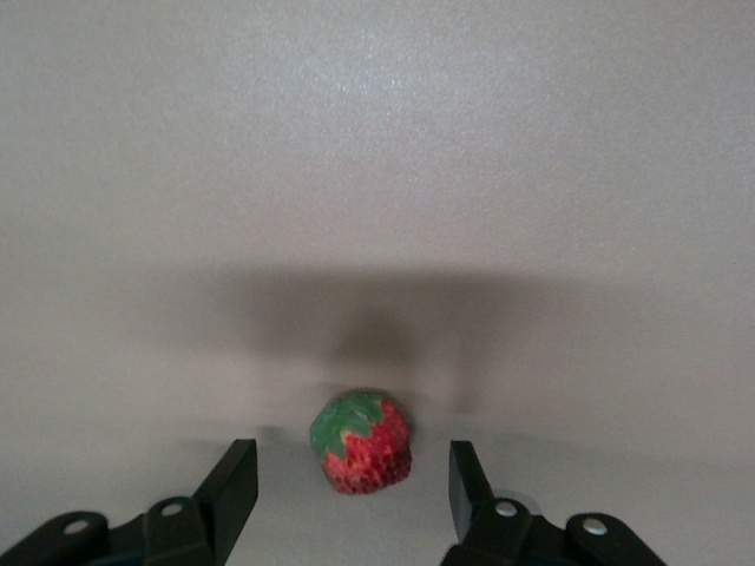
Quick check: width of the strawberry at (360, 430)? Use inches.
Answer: 1.2 inches
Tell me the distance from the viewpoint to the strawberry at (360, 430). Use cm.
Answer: 14.0 centimetres
